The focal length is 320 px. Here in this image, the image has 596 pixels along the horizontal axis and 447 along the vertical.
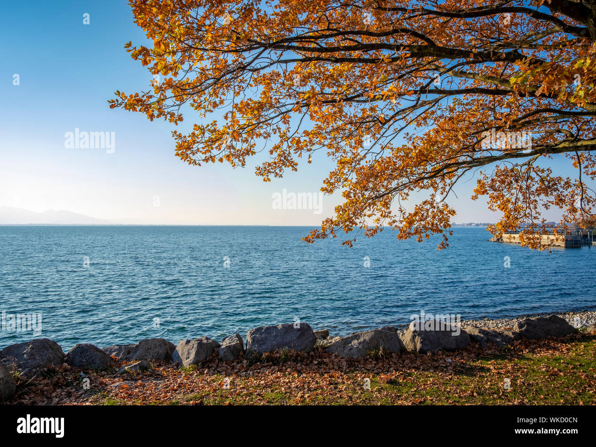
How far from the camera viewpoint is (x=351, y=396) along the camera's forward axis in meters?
7.81

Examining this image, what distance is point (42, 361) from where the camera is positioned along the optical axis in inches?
392

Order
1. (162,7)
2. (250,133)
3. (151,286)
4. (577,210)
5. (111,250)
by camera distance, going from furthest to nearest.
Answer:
(111,250)
(151,286)
(577,210)
(250,133)
(162,7)

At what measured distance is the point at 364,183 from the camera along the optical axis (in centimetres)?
971

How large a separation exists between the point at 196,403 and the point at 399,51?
9.44 meters

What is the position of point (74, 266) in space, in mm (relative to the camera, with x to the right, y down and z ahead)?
(-34267, 6566, 48722)

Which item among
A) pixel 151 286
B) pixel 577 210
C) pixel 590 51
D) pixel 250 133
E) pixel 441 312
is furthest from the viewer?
pixel 151 286

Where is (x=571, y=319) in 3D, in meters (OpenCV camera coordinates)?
(18.87, 6.60, 22.03)

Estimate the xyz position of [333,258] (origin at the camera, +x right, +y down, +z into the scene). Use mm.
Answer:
(6694, 6687, 61047)

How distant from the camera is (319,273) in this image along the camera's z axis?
43100mm

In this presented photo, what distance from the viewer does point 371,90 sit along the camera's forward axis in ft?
23.5

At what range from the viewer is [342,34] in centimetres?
682

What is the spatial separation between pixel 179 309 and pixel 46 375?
16591 mm

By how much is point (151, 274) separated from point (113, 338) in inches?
944

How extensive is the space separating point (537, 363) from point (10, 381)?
1516 centimetres

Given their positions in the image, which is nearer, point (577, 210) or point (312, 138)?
point (312, 138)

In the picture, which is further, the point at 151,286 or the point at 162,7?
the point at 151,286

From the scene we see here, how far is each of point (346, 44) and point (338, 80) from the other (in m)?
1.36

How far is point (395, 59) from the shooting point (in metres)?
7.07

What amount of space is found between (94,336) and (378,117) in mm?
21335

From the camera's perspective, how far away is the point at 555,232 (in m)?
10.6

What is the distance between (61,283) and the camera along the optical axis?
35.7 meters

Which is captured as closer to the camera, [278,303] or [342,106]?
[342,106]
